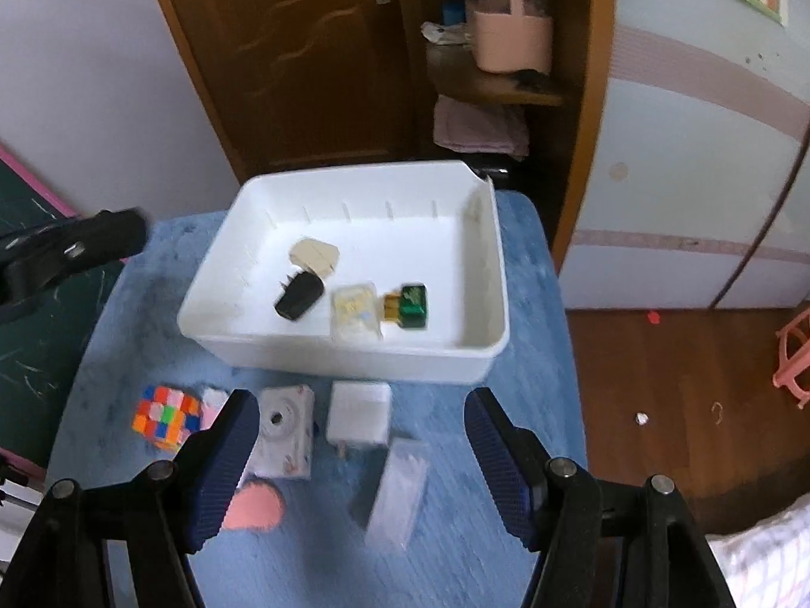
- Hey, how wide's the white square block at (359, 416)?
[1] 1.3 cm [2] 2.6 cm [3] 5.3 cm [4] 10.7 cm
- 3
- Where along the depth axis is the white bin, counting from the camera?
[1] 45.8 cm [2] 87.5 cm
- 1
